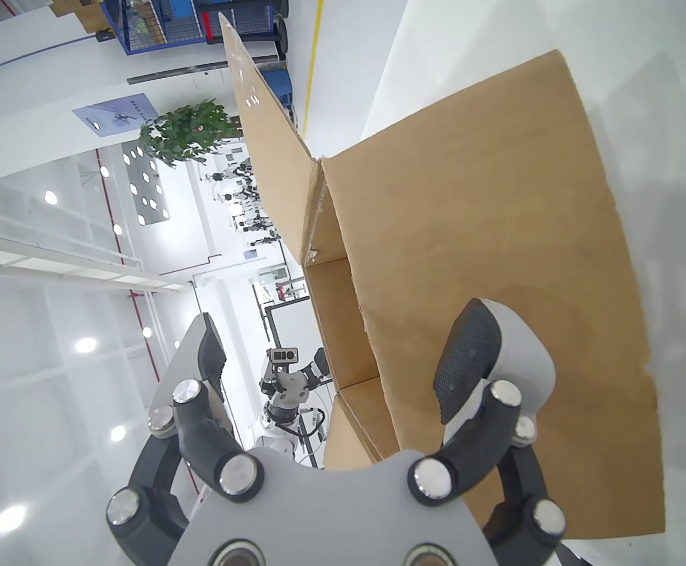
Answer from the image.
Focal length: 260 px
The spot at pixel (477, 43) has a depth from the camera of 19.5cm.
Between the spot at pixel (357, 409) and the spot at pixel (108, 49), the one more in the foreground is the spot at pixel (357, 409).
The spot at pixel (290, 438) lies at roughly 51.5cm from the camera.
